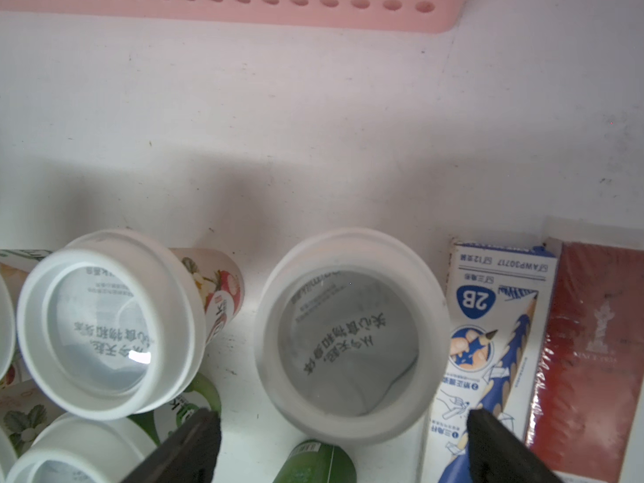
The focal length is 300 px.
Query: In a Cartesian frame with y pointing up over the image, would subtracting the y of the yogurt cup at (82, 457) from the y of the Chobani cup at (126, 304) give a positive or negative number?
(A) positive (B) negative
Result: A
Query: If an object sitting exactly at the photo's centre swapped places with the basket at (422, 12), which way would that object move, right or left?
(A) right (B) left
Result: A
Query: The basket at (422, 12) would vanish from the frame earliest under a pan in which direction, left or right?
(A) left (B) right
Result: A
